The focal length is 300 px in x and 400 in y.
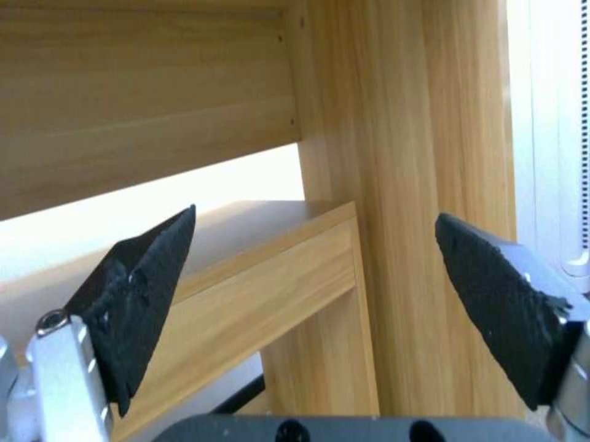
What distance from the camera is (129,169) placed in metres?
0.44

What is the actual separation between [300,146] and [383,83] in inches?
8.70

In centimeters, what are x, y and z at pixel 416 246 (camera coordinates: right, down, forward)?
(17.9, 2.6, 43.9)

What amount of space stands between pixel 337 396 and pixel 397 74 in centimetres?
39.6

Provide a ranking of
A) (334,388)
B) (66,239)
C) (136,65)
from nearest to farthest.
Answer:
1. (136,65)
2. (334,388)
3. (66,239)

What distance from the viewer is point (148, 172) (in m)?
0.45

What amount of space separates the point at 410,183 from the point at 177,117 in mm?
363

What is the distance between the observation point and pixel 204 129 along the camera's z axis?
0.50 m

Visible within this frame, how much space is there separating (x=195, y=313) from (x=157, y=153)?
24.5cm

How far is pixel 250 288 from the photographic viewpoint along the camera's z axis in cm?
33.3

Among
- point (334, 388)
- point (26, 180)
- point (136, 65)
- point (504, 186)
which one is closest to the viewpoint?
point (504, 186)

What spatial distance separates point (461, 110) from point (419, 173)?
8.1cm

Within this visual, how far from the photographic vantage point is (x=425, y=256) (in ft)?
1.41

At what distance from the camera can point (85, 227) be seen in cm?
61.4

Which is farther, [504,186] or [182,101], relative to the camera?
[182,101]

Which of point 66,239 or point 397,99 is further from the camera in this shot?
point 66,239

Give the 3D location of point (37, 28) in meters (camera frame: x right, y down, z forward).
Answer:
(-0.323, -0.183, 0.378)

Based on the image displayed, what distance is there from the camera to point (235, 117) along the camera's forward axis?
0.53 metres

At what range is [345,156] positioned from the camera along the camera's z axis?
0.52 metres

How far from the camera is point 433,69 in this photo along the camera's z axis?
369mm

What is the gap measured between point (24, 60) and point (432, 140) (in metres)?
0.52

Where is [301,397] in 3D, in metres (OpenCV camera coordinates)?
(0.015, 0.274, 0.628)

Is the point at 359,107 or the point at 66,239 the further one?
the point at 66,239
